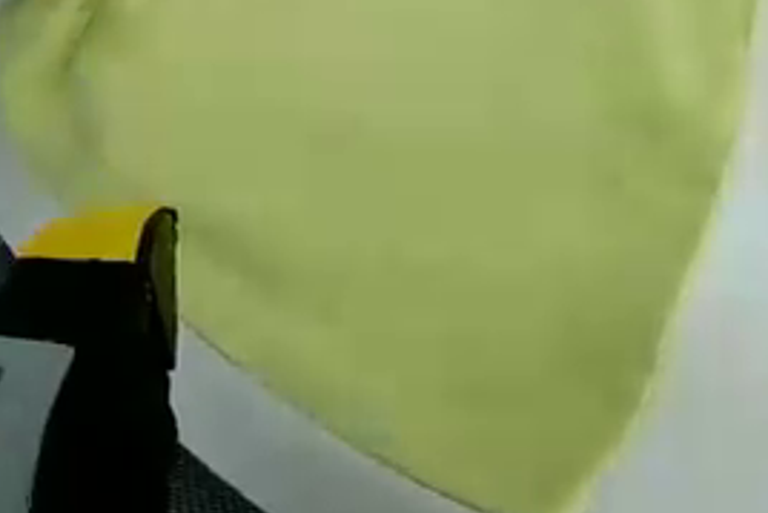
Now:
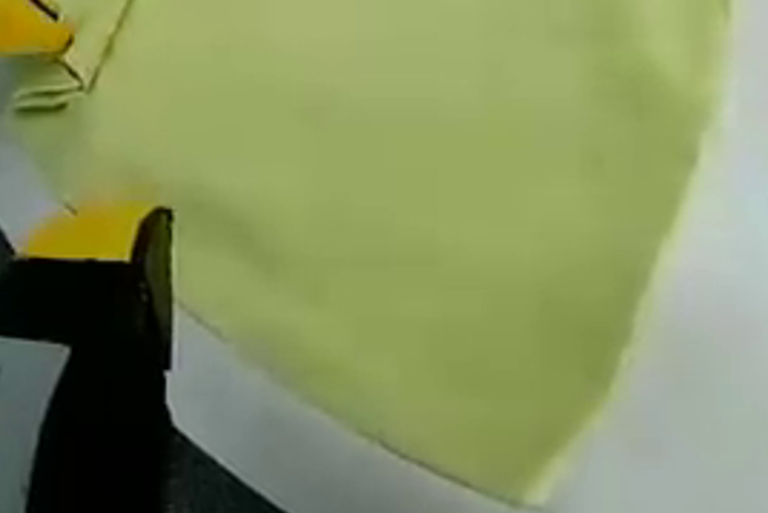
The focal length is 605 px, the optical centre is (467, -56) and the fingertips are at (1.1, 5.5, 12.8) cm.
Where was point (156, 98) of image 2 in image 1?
[164, 117]
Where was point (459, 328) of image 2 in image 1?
[474, 352]
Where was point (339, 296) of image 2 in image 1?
[348, 316]
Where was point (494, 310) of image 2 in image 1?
[510, 336]
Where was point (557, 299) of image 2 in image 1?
[573, 324]
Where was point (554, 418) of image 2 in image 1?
[574, 445]
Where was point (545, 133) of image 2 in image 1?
[564, 159]
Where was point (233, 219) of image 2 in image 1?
[240, 240]
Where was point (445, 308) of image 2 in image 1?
[459, 332]
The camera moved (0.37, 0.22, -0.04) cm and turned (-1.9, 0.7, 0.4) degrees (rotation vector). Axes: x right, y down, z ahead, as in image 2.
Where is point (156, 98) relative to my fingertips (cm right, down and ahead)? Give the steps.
In image 1: (164, 117)
Lens distortion: too large to triangulate
Depth by eye ≈ 20.6 cm
Right of the camera ≈ -12.0 cm
Down from the camera ≈ 6.0 cm
From the fingertips = (right, down, depth) − fingertips = (-12.0, 6.0, 20.6) − (1.1, 5.5, 12.8) = (-13.1, 0.5, 7.8) cm
Between the fingers? no
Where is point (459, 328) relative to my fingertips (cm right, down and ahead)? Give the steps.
In image 1: (474, 352)
Lens distortion: too large to triangulate
Depth by eye ≈ 13.9 cm
Right of the camera ≈ -0.2 cm
Down from the camera ≈ 10.3 cm
From the fingertips = (right, down, depth) − fingertips = (-0.2, 10.3, 13.9) − (1.1, 5.5, 12.8) = (-1.3, 4.8, 1.1) cm
Between the fingers? no
